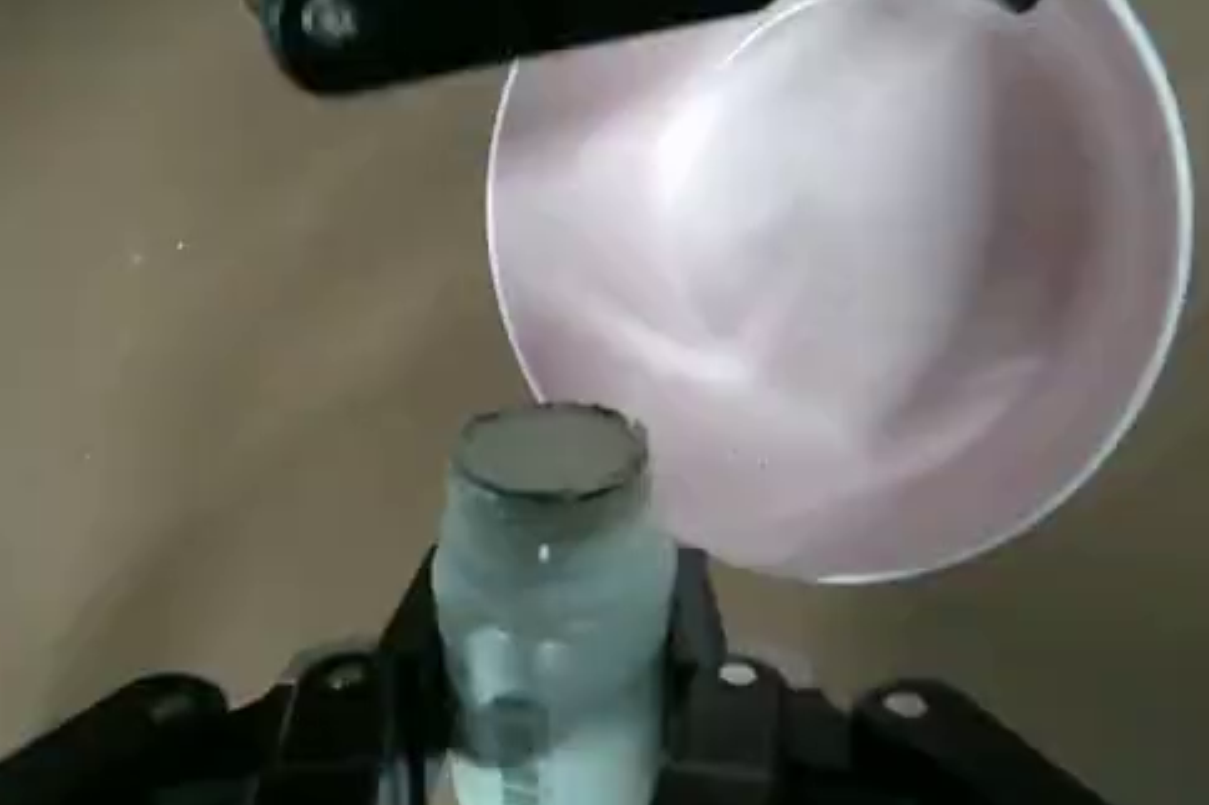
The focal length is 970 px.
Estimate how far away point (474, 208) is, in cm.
36.3
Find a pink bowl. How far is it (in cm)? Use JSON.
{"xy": [853, 233], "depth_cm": 21.3}
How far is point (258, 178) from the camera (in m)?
0.41
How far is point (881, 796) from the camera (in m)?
0.10
